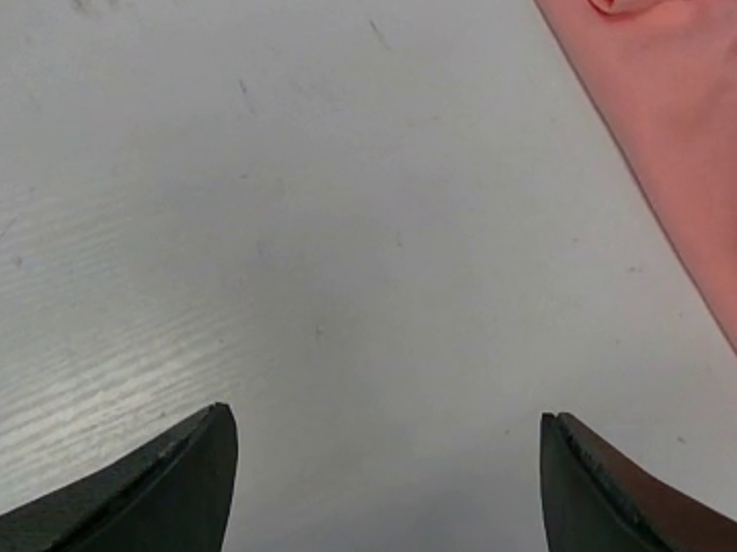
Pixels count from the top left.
Input: Need depth of the spot at pixel 87,245 from the camera.
1: 453 mm 2: 313 mm
Output: 2
Input: Camera-wise, the spot at pixel 249,417 or the spot at pixel 524,81, which is closer?
1: the spot at pixel 524,81 2: the spot at pixel 249,417
Output: 2
Input: What's the straight distance from the spot at pixel 524,81 over to the spot at pixel 142,140?
1: 165 mm 2: 93 mm
Output: 1
Input: Quick one: depth of the spot at pixel 142,140?
1: 326 mm 2: 177 mm
Output: 1
Input: How far from the camera would you say the spot at pixel 208,54 is?
1: 235 mm 2: 338 mm 3: 163 mm 4: 113 mm
Output: 2
Input: If I'm looking through this camera, how far away is the spot at pixel 368,226?
1: 550 mm 2: 334 mm
Output: 2
Input: Length of the straight line joining the spot at pixel 592,417 and the spot at pixel 87,245?
1: 859 mm 2: 214 mm 3: 429 mm
Output: 2
Input: Say the depth of the spot at pixel 592,417.
1: 332 mm 2: 191 mm
Output: 1
